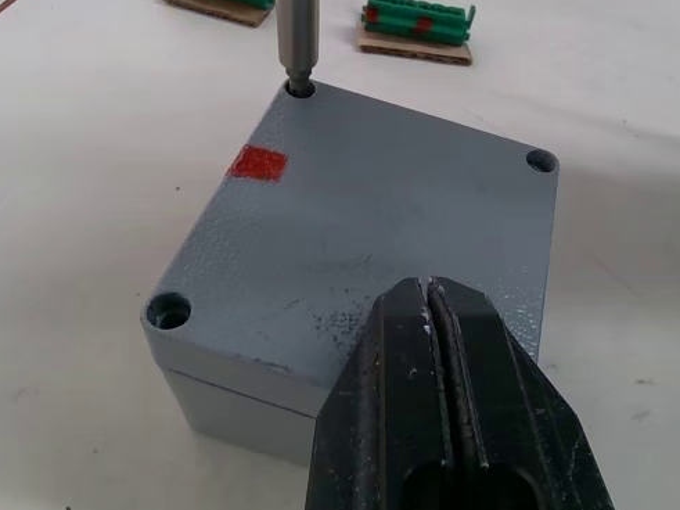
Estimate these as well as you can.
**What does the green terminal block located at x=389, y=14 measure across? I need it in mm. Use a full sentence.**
A grasp on the green terminal block located at x=389, y=14 requires a jaw opening of about 16 millimeters.

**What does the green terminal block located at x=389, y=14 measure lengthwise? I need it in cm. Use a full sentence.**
The length of the green terminal block located at x=389, y=14 is about 4.8 centimeters.

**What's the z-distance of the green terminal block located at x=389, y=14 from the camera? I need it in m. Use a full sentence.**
The camera sees the green terminal block located at x=389, y=14 at a depth of 0.236 meters.

